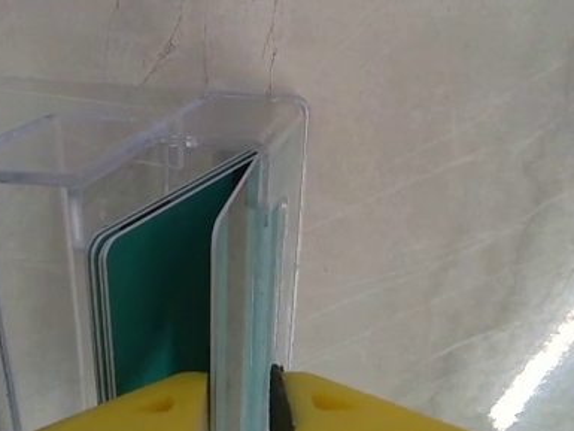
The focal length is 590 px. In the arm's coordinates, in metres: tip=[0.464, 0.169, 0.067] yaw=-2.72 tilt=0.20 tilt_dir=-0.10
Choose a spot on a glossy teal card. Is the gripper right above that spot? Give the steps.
Glossy teal card: at (154, 299)
Where the gripper would land: (251, 364)
Offset right in the image ~ -0.015 m
Offset up in the image ~ 0.016 m
Image right, in the arm's axes = (cos(yaw), sin(yaw)) = (cos(-2.72), sin(-2.72)) = (-0.912, -0.409)
Image up, in the arm's axes = (-sin(yaw), cos(yaw)) = (0.409, -0.912)
Move = offset right * image right + offset up * image up = -0.015 * (-0.912, -0.409) + 0.016 * (0.409, -0.912) = (0.020, -0.008) m
Goal = tip + move = (0.464, 0.169) + (0.020, -0.008) = (0.484, 0.161) m
Length of the move = sqrt(0.020**2 + (-0.008)**2) = 0.022 m
Lined up (within 0.02 m)? 0.022 >= 0.02, so no
